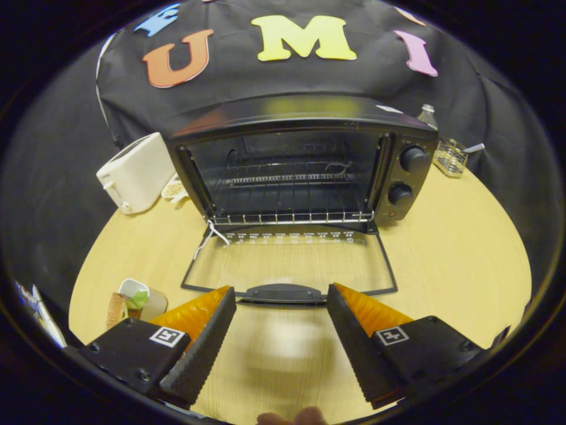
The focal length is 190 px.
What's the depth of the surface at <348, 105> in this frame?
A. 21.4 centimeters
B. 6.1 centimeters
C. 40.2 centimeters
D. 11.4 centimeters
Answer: A
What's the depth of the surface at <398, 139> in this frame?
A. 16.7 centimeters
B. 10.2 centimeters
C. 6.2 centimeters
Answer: A
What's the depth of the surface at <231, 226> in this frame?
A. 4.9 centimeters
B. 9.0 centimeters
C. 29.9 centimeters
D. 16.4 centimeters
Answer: C
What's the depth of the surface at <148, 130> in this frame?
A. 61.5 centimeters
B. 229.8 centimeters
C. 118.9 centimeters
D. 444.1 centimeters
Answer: A
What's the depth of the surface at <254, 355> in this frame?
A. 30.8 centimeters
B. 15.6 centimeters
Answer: B
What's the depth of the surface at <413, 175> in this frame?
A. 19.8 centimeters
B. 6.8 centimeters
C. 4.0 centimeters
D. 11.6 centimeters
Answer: A
